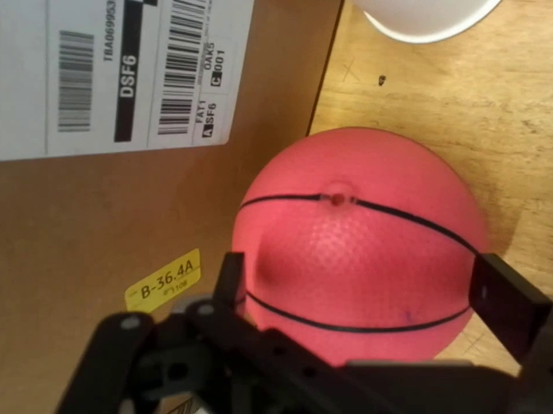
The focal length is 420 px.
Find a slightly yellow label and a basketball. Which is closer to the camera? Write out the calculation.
Slightly yellow label: pixel (161, 286), depth ≈ 22.7 cm
Basketball: pixel (359, 234), depth ≈ 15.1 cm
Depths: 15.1 < 22.7
Closer to the camera: basketball
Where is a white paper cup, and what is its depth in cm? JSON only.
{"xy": [412, 20], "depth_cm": 20.8}
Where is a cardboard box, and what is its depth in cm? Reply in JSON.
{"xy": [41, 233], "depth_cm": 15.9}
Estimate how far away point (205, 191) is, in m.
0.222
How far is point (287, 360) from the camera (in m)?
0.088
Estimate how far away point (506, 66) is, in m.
0.208
